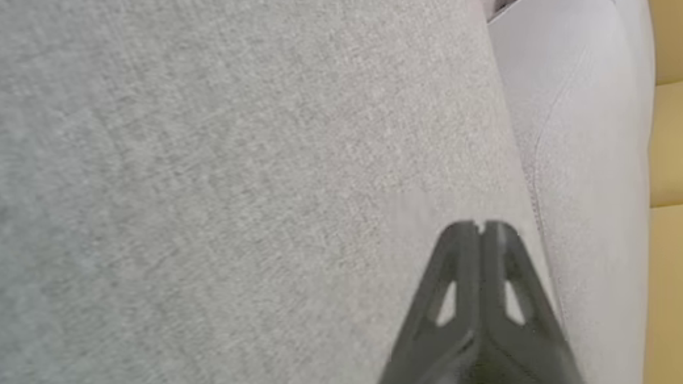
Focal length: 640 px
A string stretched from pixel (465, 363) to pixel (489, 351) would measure 0.3 cm.
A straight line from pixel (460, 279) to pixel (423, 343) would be 1.4 cm long.
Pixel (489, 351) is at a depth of 7.5 cm.
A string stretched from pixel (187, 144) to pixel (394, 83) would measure 10.3 cm.
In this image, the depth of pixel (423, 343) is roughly 7.8 cm.
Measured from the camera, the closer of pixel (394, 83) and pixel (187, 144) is pixel (187, 144).
